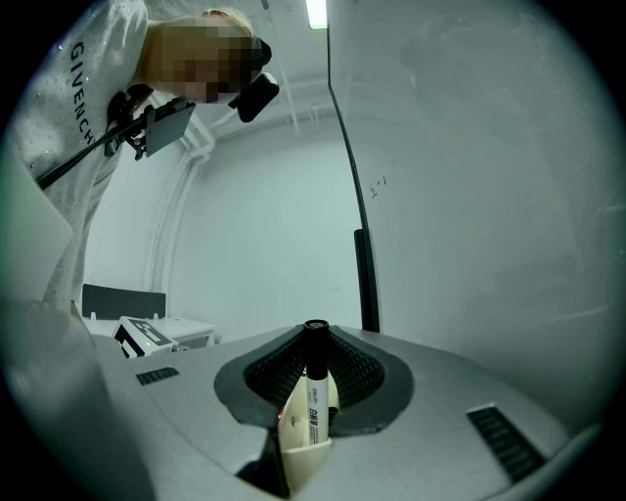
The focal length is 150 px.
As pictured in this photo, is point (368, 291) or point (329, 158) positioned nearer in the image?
point (368, 291)

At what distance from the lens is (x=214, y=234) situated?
1.567m

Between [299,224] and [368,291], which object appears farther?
[299,224]

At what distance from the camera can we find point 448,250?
0.068m

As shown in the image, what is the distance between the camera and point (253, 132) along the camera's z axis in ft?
6.688

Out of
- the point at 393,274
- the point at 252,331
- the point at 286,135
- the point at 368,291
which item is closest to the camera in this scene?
the point at 393,274

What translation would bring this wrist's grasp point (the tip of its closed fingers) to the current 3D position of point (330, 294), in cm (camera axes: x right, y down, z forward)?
(14.5, 33.2, 114.7)

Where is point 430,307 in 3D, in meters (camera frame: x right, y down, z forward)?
(0.074, 0.037, 0.076)

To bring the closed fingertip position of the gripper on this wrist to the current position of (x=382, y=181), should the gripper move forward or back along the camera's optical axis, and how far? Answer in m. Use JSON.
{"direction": "forward", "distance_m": 0.030}

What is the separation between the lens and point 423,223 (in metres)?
0.083

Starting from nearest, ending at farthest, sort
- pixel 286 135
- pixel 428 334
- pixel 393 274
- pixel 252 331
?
pixel 428 334 < pixel 393 274 < pixel 252 331 < pixel 286 135

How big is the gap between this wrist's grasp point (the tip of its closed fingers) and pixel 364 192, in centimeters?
18.3

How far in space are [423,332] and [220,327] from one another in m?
1.748

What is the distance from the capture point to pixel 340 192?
1.500 m

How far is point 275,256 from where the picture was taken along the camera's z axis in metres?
1.399

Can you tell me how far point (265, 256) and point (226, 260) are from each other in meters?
0.473

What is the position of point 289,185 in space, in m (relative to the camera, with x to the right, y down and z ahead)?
(-0.289, -0.740, 1.606)

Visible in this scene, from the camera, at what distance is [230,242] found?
4.952 ft

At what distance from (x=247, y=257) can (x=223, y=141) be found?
7.901 ft

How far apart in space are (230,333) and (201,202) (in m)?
1.774

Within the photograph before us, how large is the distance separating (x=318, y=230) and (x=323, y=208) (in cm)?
24.1

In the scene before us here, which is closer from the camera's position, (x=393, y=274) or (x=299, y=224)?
(x=393, y=274)

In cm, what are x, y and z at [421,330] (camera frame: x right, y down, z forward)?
(7.5, 5.7, 8.3)

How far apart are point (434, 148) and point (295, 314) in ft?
4.440

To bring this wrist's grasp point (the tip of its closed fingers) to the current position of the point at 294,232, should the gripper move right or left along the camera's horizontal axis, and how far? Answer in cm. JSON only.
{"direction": "left", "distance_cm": 18.3}

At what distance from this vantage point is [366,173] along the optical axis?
0.597ft

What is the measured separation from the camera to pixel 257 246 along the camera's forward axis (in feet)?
4.769
